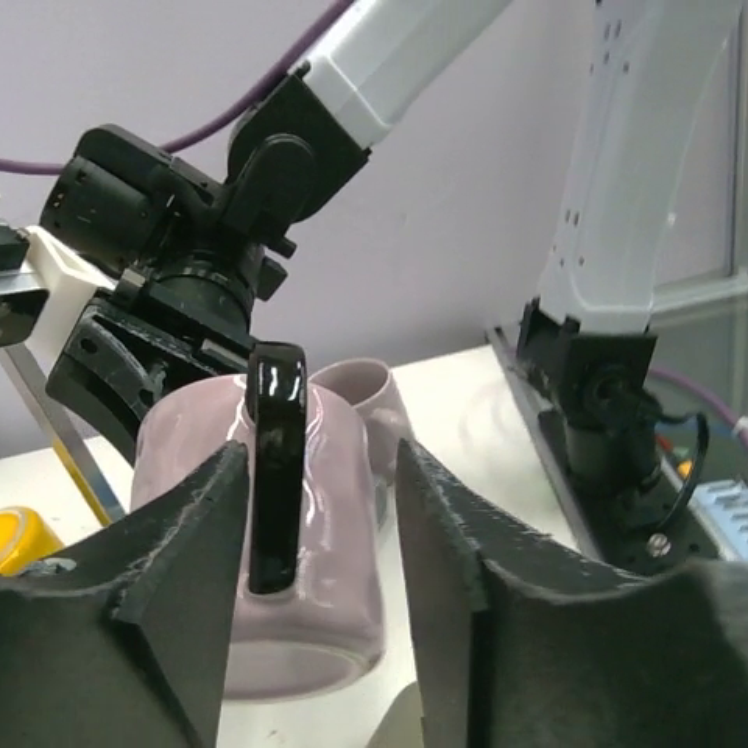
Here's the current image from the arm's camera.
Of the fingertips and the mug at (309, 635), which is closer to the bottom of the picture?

The mug at (309, 635).

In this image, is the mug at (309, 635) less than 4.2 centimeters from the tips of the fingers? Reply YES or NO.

NO.

